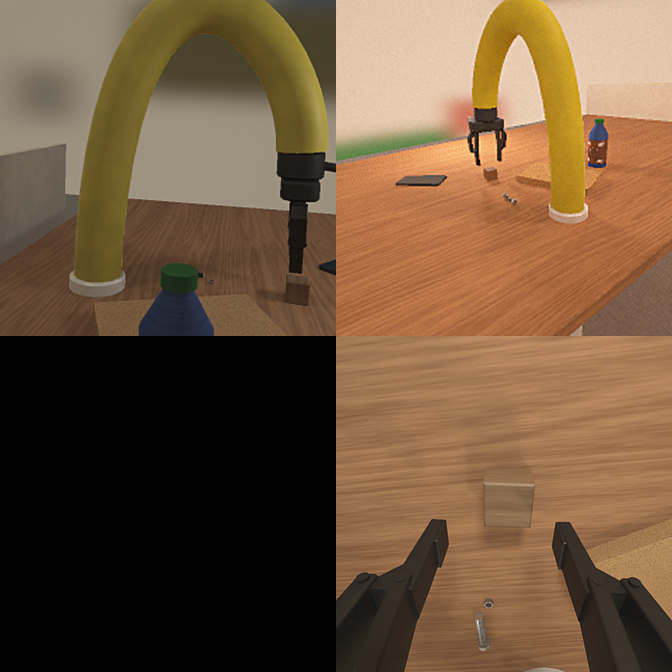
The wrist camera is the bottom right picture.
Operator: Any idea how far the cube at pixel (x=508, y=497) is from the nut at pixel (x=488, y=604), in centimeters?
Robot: 15.4cm
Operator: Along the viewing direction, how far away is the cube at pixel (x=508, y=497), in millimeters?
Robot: 151mm
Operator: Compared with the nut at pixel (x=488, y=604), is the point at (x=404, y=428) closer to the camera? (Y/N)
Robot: Y
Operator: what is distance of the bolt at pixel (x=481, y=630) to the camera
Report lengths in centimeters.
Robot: 25.2cm
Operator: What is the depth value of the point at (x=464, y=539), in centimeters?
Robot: 21.0cm
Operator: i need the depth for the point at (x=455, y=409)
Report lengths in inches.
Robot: 6.2in
